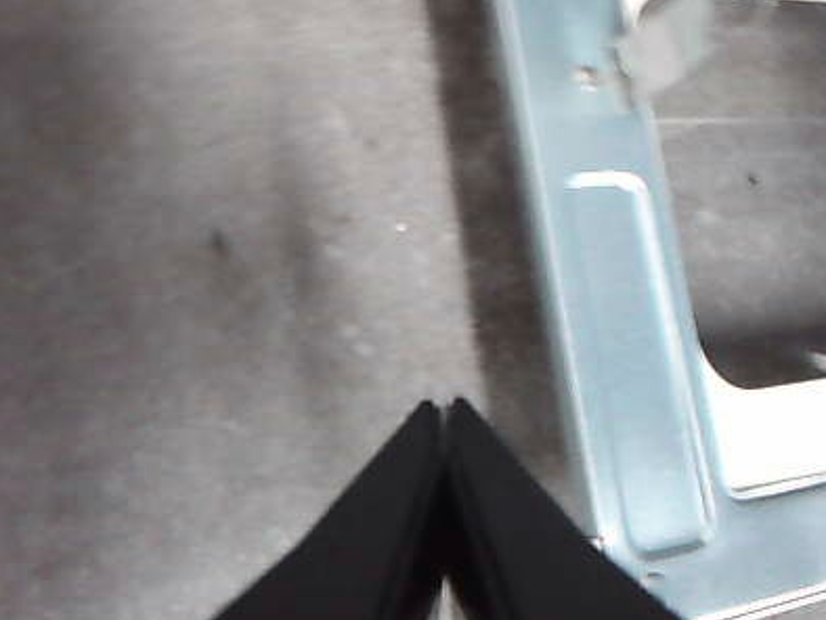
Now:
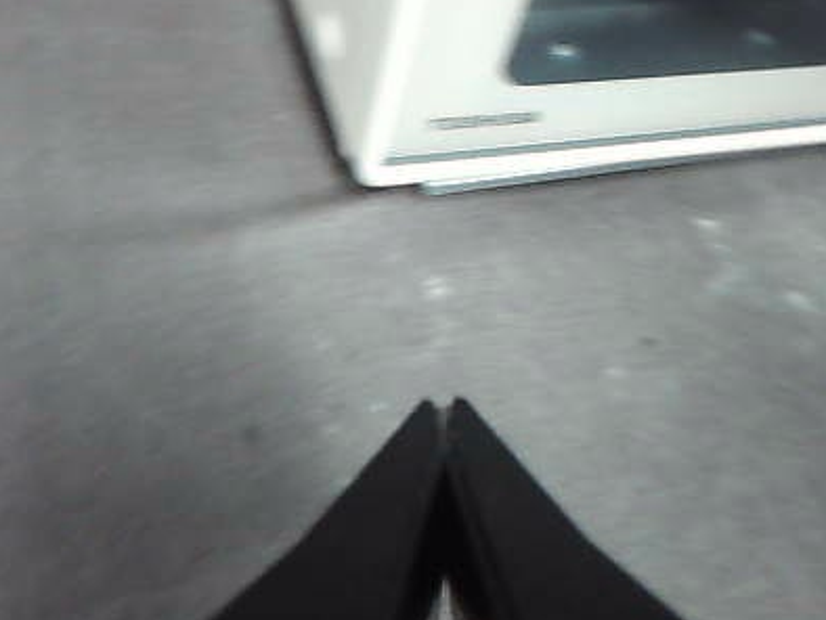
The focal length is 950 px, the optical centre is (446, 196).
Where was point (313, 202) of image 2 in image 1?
out of view
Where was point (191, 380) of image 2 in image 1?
[137, 150]
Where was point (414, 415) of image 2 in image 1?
on the gripper
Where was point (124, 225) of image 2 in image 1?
out of view
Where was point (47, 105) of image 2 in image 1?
out of view
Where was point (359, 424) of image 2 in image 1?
[373, 249]
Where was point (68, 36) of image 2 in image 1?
out of view
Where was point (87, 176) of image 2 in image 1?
out of view
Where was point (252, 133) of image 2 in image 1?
out of view
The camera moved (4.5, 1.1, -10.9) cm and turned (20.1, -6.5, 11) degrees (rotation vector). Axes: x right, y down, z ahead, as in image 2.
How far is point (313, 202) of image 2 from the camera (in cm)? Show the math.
Same point in image 1: out of view, so can't triangulate
Estimated depth ≈ 35.6 cm
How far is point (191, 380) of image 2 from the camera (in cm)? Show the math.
Same point in image 1: (137, 150)
Lens distortion: small
Without the rotation = (137, 150) rotated by (-20.1, 6.5, -11) degrees = (269, 539)
Shift in y = 539 - 380 = 159 px
Pixels from centre = 539 - 196 = 343 px
Depth = (focal length · move down - pixels from centre · move ahead) / shift = (950 · 1.1 - 343 · (-10.9)) / 159 = (1045 - (-3738.7)) / 159 = 4783.7 / 159 = 30.1 cm
